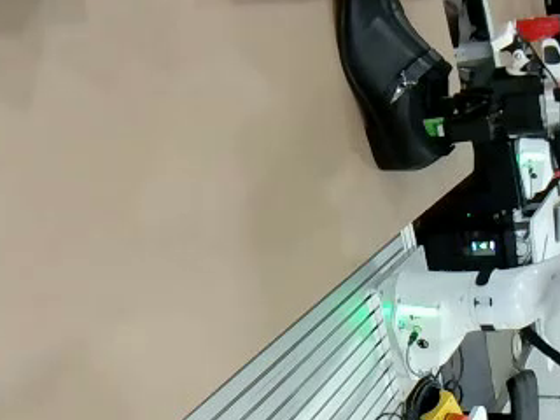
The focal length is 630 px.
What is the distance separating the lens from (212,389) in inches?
21.41

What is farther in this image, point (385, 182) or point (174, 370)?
point (385, 182)

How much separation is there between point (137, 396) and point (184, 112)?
24.5 centimetres

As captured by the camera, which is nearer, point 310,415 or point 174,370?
point 174,370

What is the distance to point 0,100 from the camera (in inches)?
15.95

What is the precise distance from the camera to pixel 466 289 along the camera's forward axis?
109.3 cm

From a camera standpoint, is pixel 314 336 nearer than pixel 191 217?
No

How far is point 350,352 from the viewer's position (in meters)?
1.01

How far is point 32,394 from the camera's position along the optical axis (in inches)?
15.61

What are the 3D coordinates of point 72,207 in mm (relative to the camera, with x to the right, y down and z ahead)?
(-152, -5, 449)

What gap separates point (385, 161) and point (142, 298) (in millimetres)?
461

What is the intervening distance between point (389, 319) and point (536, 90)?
1.677 feet

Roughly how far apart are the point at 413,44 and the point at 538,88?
18.2 centimetres

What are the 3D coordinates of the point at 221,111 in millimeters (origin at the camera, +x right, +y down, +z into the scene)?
(-57, -94, 600)

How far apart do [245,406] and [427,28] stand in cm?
72.0

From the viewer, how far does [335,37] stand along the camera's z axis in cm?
80.6

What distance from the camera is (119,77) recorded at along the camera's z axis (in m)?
0.50

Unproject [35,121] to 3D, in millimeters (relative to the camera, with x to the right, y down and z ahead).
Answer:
(-174, -66, 428)

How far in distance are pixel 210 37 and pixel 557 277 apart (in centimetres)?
73.0

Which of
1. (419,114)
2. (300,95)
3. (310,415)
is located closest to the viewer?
(300,95)

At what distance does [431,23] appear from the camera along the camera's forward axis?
1113 millimetres

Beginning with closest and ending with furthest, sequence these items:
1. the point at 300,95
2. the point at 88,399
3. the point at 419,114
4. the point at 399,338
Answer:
the point at 88,399 → the point at 300,95 → the point at 419,114 → the point at 399,338

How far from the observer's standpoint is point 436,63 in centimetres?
84.7
